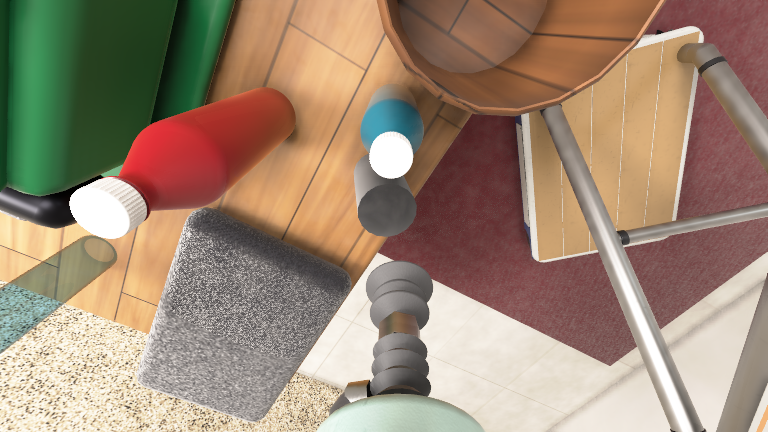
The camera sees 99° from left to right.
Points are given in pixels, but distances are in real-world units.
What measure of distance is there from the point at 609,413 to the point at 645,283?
84.3 cm

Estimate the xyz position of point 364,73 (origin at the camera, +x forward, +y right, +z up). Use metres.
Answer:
(0.429, -0.025, 0.186)

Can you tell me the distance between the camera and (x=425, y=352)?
3.75 inches

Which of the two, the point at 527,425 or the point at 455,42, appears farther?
the point at 527,425

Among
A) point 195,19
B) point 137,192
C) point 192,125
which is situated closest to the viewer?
point 137,192

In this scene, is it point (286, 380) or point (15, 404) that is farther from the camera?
point (15, 404)

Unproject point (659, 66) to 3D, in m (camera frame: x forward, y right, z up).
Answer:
(0.975, 0.817, 0.444)

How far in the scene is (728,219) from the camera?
0.75m

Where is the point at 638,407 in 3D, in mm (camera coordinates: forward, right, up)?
(1717, 1330, -1001)

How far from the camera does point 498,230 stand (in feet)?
4.63

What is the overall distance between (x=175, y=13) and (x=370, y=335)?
162.9 cm

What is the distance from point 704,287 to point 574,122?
1.17 metres

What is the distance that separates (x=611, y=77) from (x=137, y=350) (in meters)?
2.23

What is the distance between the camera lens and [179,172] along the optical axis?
23.2cm

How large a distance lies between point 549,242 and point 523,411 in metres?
1.35

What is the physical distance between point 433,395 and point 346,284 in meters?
1.76

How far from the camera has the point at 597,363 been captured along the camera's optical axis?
1.80 metres

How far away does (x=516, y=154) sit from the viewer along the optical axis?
4.116 feet

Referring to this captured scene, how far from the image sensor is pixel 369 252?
1.840 ft

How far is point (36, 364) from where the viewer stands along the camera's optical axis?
134.7 cm

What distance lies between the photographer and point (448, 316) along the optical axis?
1669 mm

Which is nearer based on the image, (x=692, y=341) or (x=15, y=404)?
(x=15, y=404)

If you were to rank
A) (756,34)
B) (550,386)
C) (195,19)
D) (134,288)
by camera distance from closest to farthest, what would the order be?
(195,19)
(134,288)
(756,34)
(550,386)
